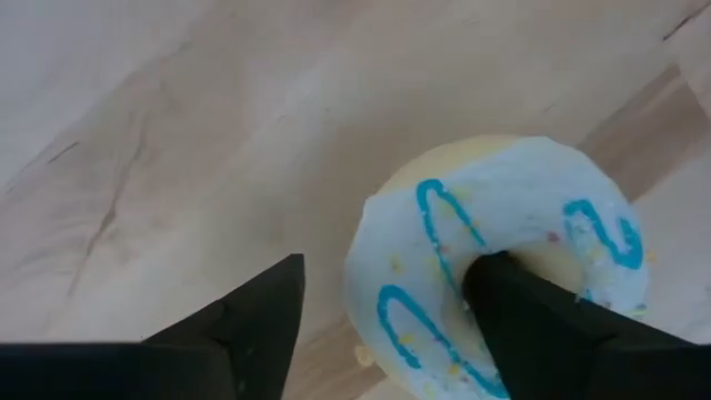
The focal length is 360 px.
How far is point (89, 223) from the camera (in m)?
0.121
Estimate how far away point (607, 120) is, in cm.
11.7
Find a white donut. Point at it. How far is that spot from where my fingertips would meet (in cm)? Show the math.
Where the fingertips would meet: at (391, 266), depth ≈ 11.0 cm
White donut: at (497, 193), depth ≈ 9.3 cm
Ahead = object depth − fingertip depth = 9.3 − 11.0 = -1.7 cm
Right of the fingertips ≈ 2.6 cm
Down from the fingertips ≈ -2.2 cm
Distance = √(ahead² + right² + down²) = √((-1.7)² + 2.6² + (-2.2)²) = 3.8 cm
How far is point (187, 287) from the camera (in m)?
0.125
